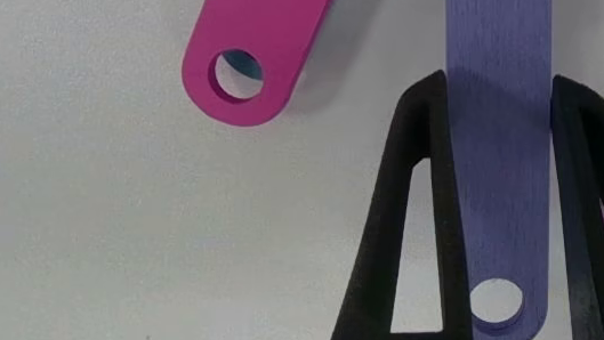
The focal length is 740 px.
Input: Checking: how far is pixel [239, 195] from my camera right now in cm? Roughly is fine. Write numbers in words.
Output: fifteen centimetres
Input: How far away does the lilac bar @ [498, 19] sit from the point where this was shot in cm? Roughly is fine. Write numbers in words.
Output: eleven centimetres
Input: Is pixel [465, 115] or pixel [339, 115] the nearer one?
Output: pixel [465, 115]
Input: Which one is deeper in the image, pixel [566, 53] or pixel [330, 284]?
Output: pixel [330, 284]
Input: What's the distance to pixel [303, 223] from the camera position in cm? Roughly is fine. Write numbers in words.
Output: fifteen centimetres
